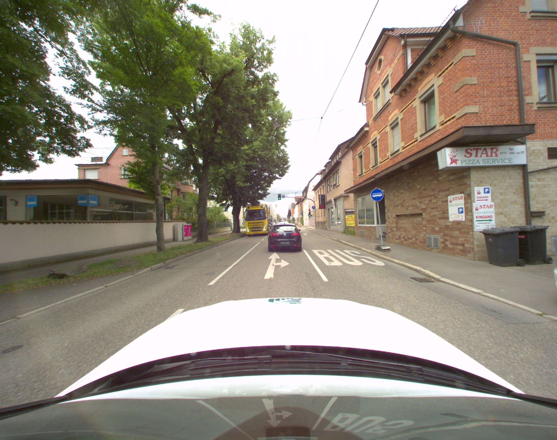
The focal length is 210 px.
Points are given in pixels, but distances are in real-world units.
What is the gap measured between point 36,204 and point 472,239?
2213 cm

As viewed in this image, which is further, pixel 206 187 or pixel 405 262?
pixel 206 187

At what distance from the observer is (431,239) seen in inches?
339

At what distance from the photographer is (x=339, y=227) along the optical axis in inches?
901

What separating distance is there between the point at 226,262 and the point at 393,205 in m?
9.22

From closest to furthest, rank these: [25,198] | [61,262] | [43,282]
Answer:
1. [43,282]
2. [61,262]
3. [25,198]

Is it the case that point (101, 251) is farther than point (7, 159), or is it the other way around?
point (101, 251)

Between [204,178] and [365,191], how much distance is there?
1199 cm

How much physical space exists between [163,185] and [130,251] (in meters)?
4.81

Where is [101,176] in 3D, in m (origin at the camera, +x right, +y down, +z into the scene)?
(-23.91, -5.52, 27.53)

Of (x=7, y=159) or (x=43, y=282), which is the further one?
(x=7, y=159)

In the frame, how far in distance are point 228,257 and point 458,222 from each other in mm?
9059

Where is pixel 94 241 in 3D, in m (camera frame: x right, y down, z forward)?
(-9.80, 1.16, 10.83)

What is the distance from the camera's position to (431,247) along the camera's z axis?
858 cm

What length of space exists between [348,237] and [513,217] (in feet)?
33.0

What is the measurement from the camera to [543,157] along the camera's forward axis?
6738 mm

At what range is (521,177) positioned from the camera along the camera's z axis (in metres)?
6.73

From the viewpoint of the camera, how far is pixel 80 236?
10.2 meters

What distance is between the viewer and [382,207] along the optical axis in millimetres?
13826

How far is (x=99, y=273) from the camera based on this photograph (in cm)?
672

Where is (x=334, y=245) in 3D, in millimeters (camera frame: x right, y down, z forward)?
(3346, 1681, 13357)

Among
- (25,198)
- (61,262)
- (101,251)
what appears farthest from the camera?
(25,198)

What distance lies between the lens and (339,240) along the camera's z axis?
15219mm
